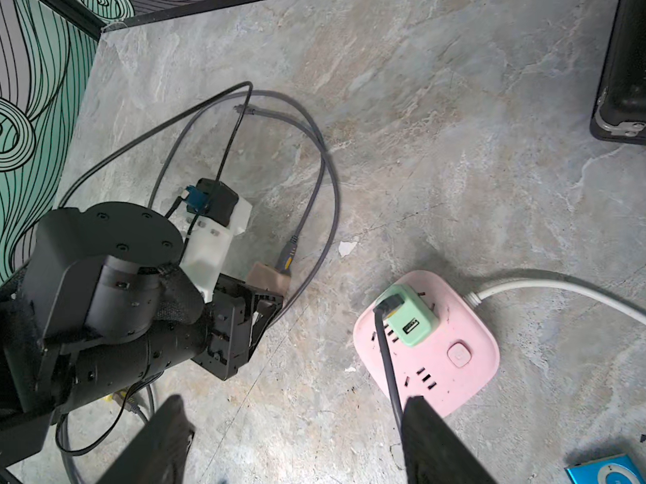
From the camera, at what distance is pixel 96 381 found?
0.656 ft

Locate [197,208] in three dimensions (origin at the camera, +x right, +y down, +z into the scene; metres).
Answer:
(-0.107, -0.027, 0.284)

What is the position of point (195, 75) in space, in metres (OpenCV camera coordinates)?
(-0.196, -0.239, 0.502)

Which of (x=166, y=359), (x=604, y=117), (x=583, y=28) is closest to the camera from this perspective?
(x=166, y=359)

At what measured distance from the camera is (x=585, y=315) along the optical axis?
297 millimetres

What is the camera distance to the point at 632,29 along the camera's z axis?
0.864 feet

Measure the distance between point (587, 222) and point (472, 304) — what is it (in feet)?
0.355

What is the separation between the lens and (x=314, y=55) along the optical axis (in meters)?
0.430

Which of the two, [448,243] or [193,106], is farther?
[193,106]

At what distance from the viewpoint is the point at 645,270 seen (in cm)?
29.0

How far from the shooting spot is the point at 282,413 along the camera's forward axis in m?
0.366

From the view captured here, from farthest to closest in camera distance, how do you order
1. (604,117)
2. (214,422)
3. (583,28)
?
(214,422), (583,28), (604,117)

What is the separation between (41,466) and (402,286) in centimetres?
57.3

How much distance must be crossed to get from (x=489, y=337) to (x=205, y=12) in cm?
57.6

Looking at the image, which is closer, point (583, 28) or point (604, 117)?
point (604, 117)

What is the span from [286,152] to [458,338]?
0.263 m

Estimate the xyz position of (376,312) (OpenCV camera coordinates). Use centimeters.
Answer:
(4.0, 5.0, 28.1)

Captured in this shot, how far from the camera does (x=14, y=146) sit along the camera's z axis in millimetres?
537

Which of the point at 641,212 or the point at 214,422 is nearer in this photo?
the point at 641,212

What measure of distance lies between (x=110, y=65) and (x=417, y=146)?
0.582 meters

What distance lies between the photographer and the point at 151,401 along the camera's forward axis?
0.422m

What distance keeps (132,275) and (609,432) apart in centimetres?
34.2

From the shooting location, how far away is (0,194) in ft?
1.742
